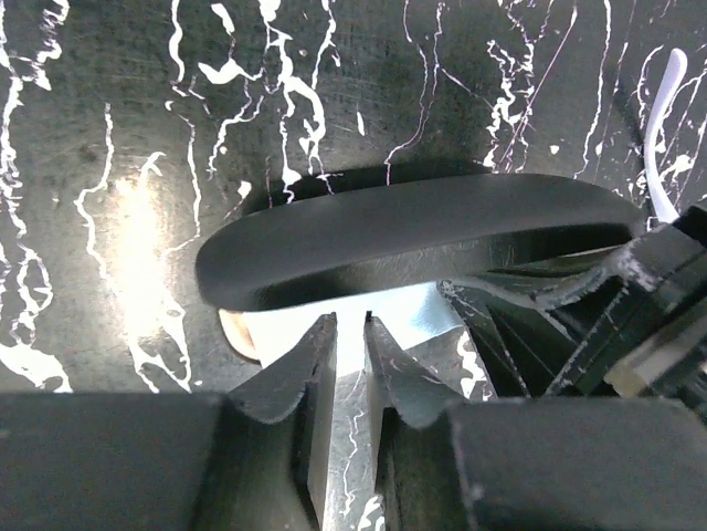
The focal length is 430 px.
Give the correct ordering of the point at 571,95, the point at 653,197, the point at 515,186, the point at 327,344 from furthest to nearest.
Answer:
1. the point at 653,197
2. the point at 571,95
3. the point at 515,186
4. the point at 327,344

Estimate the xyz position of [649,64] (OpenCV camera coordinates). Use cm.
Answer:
(15.0, -10.5, 21.8)

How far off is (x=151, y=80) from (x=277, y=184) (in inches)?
2.52

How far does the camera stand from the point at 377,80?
191 mm

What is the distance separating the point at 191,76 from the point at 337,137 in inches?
2.55

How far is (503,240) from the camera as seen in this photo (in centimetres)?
13.3

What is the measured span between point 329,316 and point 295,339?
67mm

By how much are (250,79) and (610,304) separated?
157 mm

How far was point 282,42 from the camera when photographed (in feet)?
0.59

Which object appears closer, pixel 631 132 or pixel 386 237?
pixel 386 237

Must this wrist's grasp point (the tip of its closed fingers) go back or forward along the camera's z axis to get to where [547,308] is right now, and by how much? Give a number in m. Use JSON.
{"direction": "back", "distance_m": 0.020}

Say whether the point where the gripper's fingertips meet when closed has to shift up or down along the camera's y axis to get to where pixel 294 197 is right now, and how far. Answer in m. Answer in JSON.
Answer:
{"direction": "up", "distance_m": 0.052}

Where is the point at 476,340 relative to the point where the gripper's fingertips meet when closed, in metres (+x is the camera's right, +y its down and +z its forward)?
(0.056, 0.012, 0.042)

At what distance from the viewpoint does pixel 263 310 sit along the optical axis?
0.13 m

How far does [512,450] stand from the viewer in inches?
1.25

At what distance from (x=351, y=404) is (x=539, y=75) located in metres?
0.19

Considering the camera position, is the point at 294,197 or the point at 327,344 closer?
the point at 327,344

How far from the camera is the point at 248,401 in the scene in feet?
0.25

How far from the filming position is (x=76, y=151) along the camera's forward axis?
0.17m

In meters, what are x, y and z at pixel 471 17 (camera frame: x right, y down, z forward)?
(0.052, -0.114, 0.193)

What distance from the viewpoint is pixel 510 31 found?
19.8 centimetres

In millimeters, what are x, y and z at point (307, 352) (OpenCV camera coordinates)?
(-12, 20, 106)

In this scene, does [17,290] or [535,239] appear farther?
[17,290]

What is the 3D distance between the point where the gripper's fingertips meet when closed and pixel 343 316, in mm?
58

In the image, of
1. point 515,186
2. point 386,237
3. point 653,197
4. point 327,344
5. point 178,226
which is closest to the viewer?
point 327,344

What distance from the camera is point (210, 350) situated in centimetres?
20.6

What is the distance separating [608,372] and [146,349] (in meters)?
0.18
